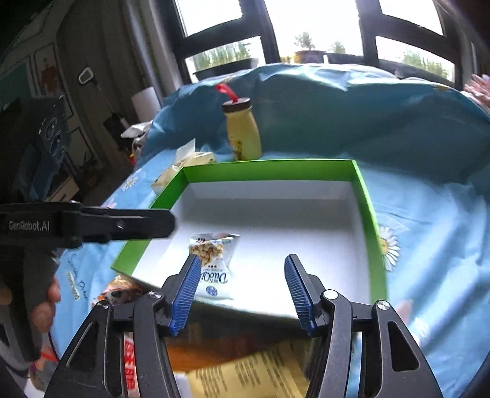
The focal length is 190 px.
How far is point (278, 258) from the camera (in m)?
0.224
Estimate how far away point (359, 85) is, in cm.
29.1
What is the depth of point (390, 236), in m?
0.196
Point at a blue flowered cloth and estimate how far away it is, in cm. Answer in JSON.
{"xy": [317, 122], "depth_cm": 37.1}
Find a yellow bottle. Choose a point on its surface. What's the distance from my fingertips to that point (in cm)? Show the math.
Where the fingertips would meet: at (244, 261), depth ≈ 12.9 cm
Yellow bottle: at (244, 136), depth ≈ 37.4 cm
Ahead = object depth - fingertip depth = 37.4 - 12.9 = 24.5 cm
Right of the fingertips ≈ 0.1 cm
Down from the fingertips ≈ -19.0 cm
Straight-line distance = sqrt(ahead^2 + right^2 + down^2) = sqrt(24.5^2 + 0.1^2 + (-19.0)^2) = 31.0 cm
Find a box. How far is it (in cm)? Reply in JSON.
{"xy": [310, 209], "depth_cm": 26.7}
